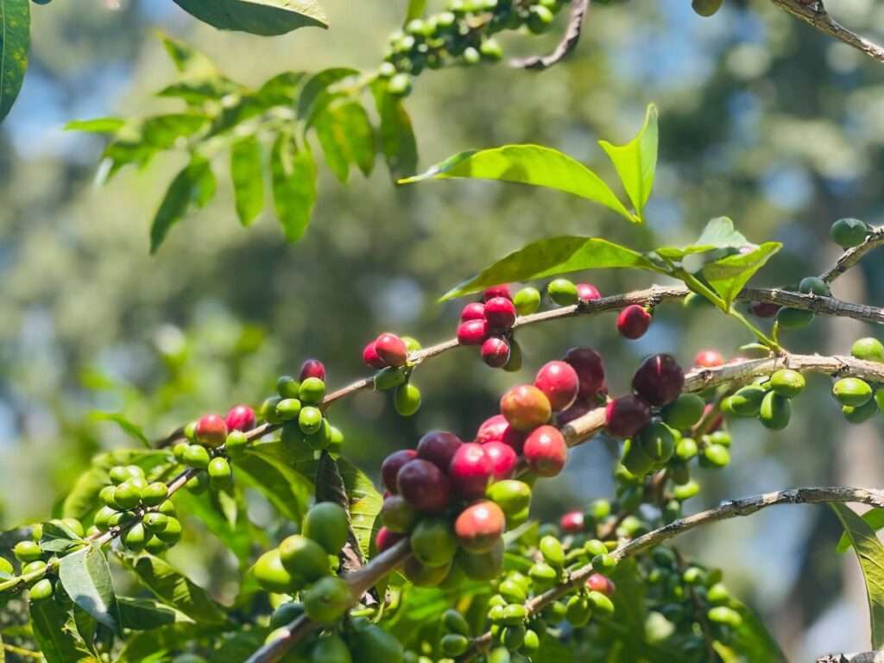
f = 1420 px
I'd like the distance from the camera to the young green leaf at (527, 172). Report lengths in mm. Roughly is fine.
Approximately 400 millimeters.

The red coffee cherry at (470, 471) is how far from the camera in mm? Roughly is fine.
Approximately 357 millimeters.

Find the distance between pixel (328, 482) and the camera. Report lengths in mm. Roughly is fine.
Approximately 440 millimeters.

how about the dark red coffee cherry at (659, 380), is it farther than 900 millimeters from the camera
No.

